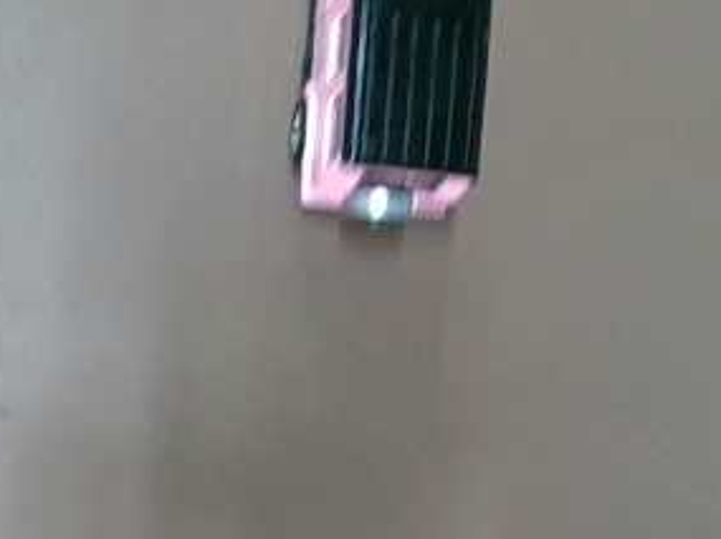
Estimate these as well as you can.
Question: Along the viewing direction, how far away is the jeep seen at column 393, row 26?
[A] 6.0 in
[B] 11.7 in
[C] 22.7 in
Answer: B

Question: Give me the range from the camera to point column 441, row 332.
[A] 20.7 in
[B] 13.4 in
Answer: B

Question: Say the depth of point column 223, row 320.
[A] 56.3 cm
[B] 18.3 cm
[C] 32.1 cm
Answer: C

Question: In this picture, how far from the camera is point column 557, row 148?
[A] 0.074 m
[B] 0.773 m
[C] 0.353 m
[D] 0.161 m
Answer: C

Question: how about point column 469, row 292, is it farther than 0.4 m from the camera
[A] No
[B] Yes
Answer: A

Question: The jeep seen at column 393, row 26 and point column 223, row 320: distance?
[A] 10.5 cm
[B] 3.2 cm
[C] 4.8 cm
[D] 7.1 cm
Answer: A

